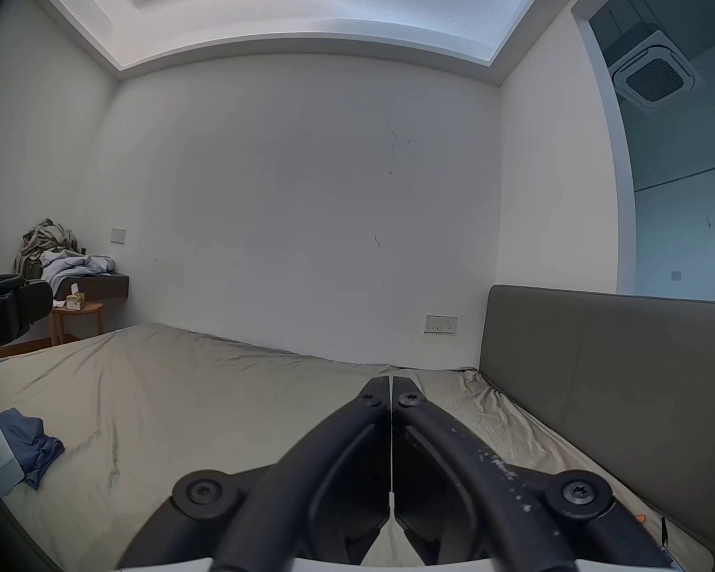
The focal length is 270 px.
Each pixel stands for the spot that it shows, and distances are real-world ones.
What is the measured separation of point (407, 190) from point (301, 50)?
1240 mm

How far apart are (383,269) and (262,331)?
74.1 centimetres

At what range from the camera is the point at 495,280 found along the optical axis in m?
1.38

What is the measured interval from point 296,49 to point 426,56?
87.3 cm

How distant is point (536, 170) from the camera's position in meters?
1.00

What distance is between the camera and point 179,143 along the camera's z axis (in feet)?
4.54

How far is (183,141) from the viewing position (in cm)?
138.3

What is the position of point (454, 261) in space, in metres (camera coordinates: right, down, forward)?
(0.521, -0.127, 1.391)

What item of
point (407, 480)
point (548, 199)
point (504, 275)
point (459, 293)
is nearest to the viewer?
point (407, 480)

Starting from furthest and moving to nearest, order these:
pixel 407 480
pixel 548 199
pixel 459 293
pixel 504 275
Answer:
pixel 459 293 > pixel 504 275 > pixel 548 199 > pixel 407 480

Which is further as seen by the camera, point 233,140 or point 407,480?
point 233,140

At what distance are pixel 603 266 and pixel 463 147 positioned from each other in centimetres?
108.4

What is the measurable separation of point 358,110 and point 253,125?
0.65 m

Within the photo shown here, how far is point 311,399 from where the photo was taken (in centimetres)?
95.2

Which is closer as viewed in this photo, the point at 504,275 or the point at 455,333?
the point at 504,275

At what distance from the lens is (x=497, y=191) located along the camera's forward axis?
53.62 inches

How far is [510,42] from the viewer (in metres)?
0.92

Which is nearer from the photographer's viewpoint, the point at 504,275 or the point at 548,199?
the point at 548,199

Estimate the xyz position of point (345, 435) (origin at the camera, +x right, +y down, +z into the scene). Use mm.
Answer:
(-5, 44, 72)

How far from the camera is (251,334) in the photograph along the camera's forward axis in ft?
4.69

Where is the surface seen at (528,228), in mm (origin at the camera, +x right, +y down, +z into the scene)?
(804, -263, 1082)

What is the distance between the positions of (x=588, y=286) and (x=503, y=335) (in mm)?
519

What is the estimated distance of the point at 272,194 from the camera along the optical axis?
1392mm
